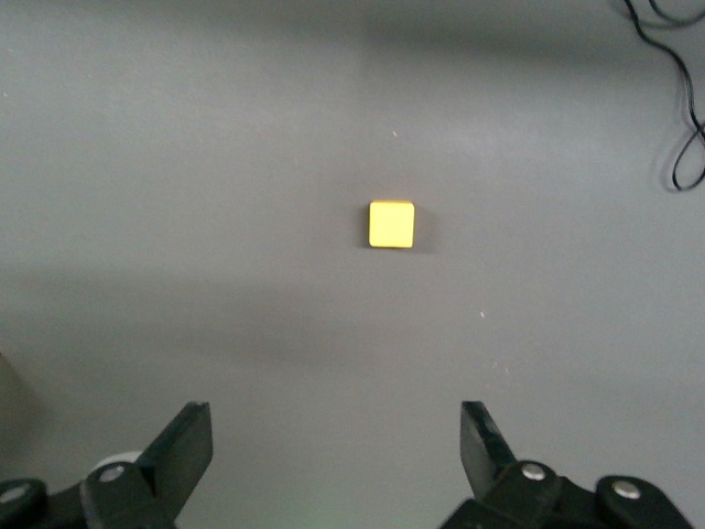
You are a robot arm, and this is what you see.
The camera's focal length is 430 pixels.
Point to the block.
(391,223)
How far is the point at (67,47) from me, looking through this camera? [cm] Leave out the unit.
53.6
